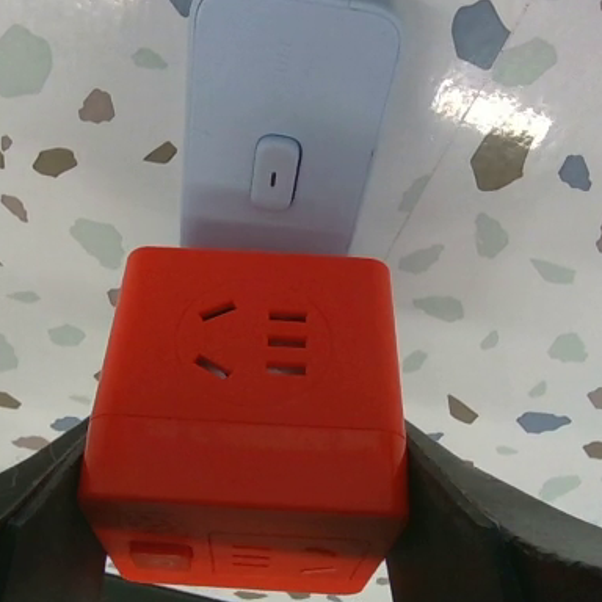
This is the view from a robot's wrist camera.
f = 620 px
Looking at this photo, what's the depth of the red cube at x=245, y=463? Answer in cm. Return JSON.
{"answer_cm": 10.8}
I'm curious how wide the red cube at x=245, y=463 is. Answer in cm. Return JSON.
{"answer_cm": 5.7}
